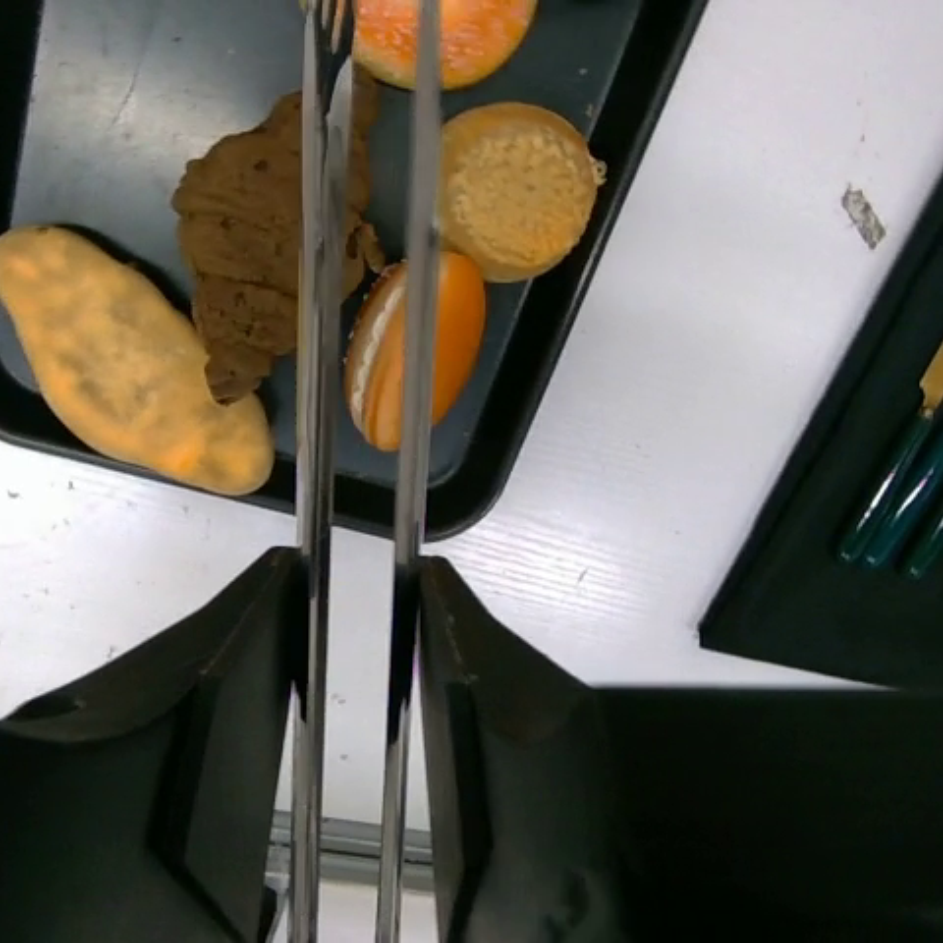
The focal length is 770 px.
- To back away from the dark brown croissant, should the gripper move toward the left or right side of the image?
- right
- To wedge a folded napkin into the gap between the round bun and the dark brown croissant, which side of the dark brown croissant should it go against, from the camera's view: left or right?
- right
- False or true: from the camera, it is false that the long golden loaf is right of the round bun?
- true
